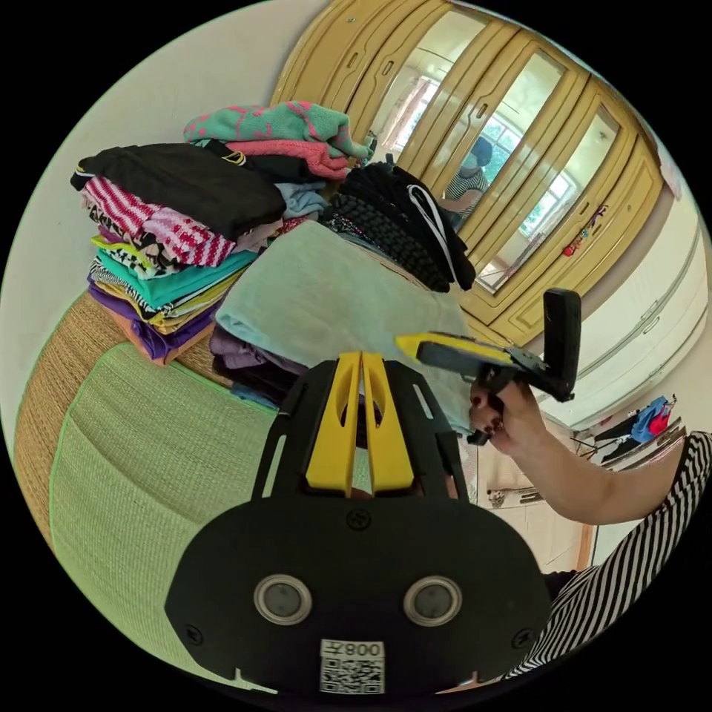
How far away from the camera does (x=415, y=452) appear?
7.1 cm

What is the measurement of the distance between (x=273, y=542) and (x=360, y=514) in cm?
2.6

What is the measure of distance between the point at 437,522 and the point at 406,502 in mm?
11

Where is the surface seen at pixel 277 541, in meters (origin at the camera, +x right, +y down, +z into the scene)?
(-0.022, 0.047, 0.041)

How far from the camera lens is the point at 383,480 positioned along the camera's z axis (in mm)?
63

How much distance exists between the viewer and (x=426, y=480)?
0.06m

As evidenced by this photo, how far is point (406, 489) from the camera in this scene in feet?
0.20

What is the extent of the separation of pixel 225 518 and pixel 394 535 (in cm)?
4.9

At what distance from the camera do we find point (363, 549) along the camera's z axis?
0.04 meters

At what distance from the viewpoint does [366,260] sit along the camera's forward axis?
1.191 feet

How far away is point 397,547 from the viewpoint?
0.135 feet

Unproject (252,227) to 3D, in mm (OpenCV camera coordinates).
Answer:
(-179, -228, 276)

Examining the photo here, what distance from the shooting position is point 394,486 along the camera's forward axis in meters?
0.06

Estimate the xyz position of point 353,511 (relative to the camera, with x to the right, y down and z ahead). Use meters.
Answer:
(-0.002, 0.041, 0.050)

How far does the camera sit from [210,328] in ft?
1.28
